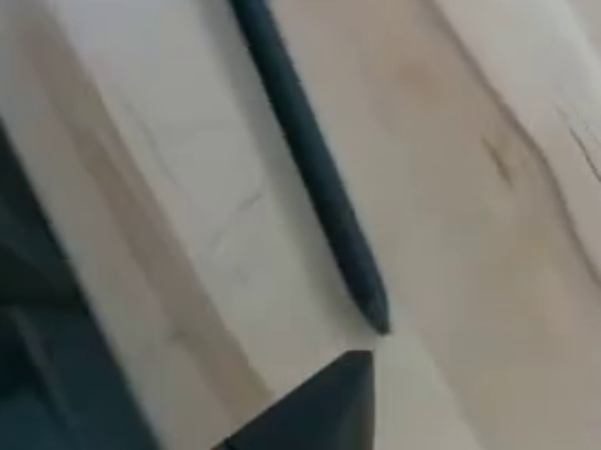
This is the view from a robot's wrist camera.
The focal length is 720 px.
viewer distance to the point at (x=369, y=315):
8.0 inches
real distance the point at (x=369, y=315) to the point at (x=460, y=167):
2.0 inches
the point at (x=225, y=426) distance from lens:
7.9 inches
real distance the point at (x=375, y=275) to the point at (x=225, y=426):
2.3 inches
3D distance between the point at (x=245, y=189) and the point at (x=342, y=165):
1.1 inches
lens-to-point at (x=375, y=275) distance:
8.0 inches
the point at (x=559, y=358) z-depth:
7.8 inches
